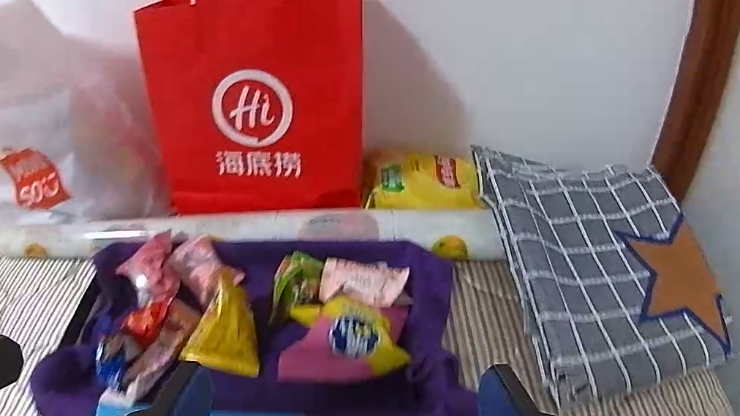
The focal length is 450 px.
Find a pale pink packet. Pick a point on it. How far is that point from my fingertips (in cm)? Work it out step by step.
Where the fingertips would meet: pixel (348, 376), depth ≈ 12.9 cm
Pale pink packet: pixel (374, 284), depth ≈ 39.8 cm
Forward = object depth - fingertip depth = 39.8 - 12.9 = 26.9 cm
Right of the fingertips ≈ 2.5 cm
Down from the fingertips ≈ -0.8 cm
Straight-line distance = √(forward² + right² + down²) = √(26.9² + 2.5² + (-0.8)²) = 27.0 cm
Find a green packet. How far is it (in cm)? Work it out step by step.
Position in the image: (297, 274)
Edges: (273, 285), (317, 294)
Size in the image = √((317 - 273)² + (294 - 285)²) = 45 px
Physical size ≈ 4.1 cm
Depth = focal length × physical size / size in the image = 450 × 4.1 / 45 = 41.0 cm
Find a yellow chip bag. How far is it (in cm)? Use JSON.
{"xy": [224, 343], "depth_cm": 36.4}
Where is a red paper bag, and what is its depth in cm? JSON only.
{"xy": [253, 73], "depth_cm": 41.0}
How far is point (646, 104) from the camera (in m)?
0.513
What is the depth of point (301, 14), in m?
0.367
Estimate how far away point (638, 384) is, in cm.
32.7
